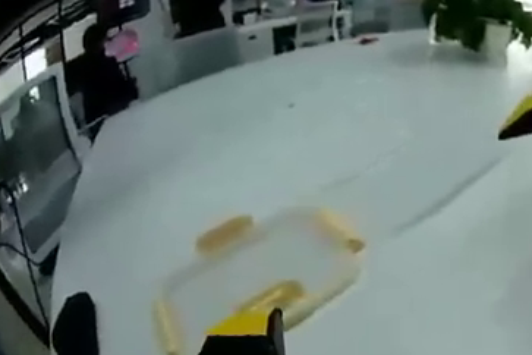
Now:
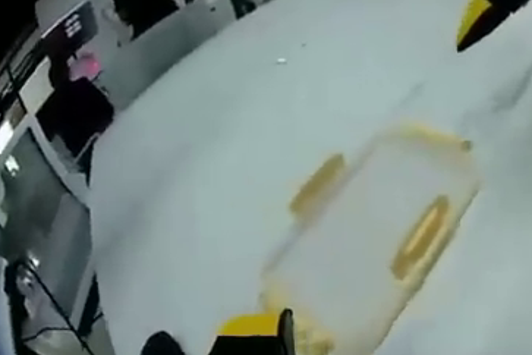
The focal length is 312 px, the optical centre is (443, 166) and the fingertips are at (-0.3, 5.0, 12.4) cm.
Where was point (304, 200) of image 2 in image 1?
[212, 243]
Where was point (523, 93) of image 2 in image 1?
[451, 202]
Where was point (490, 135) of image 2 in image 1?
[391, 237]
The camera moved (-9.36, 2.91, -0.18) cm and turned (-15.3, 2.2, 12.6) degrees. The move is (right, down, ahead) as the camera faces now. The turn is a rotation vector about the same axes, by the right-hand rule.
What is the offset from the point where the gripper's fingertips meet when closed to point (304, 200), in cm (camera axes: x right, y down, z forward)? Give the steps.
In image 1: (212, 243)
Lens distortion: too large to triangulate
Depth by eye ≈ 21.2 cm
Right of the camera ≈ -10.2 cm
Down from the camera ≈ 2.5 cm
Offset = (right, down, depth) − fingertips = (-10.2, 2.5, 21.2) − (-0.3, 5.0, 12.4) = (-9.9, -2.5, 8.8) cm
Would the fingertips close on that exact spot? no
